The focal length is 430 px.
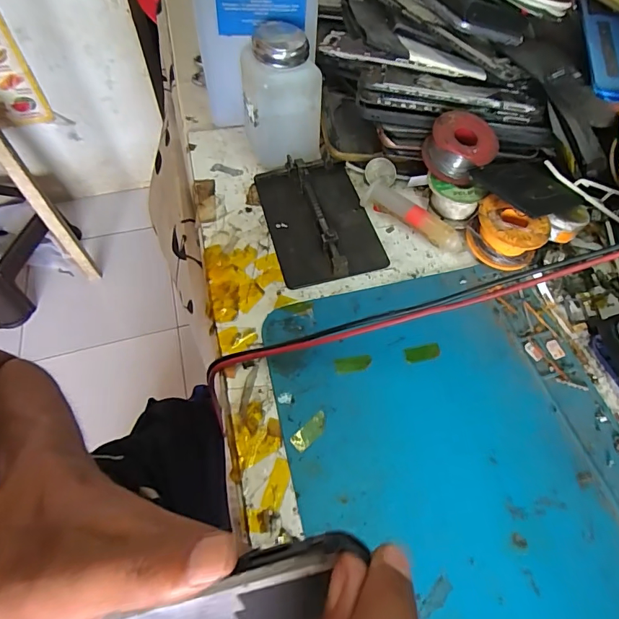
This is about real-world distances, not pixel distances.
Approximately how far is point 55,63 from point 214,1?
3.992 ft

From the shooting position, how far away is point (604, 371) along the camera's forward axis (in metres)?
0.28

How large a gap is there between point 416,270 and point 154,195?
0.47 metres

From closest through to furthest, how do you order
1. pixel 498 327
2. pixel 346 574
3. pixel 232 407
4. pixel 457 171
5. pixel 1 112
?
1. pixel 346 574
2. pixel 232 407
3. pixel 498 327
4. pixel 457 171
5. pixel 1 112

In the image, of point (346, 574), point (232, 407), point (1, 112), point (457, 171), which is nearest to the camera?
point (346, 574)

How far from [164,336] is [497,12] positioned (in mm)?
1179

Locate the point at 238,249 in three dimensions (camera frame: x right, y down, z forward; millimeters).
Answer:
(-52, -46, 320)

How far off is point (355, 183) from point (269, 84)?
108 mm

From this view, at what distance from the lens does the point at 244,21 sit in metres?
0.31

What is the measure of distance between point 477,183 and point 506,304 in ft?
0.32

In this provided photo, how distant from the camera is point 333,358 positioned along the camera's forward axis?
0.911 feet

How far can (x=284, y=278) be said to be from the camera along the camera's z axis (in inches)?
12.21

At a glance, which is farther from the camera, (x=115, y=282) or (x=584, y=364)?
(x=115, y=282)

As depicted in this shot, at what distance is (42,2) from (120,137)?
16.42 inches

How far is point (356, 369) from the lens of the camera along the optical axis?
274 mm

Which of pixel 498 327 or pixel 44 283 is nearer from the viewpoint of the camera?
pixel 498 327

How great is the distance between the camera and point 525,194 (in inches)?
11.69

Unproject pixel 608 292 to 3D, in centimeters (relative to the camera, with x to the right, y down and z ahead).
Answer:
(22.6, -1.4, 30.9)

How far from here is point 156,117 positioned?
1.40 metres

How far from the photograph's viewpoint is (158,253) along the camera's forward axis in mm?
1456

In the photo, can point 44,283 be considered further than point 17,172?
Yes

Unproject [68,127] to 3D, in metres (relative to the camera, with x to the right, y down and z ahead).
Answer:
(-0.774, -0.596, 1.389)

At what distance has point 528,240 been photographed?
29.4cm
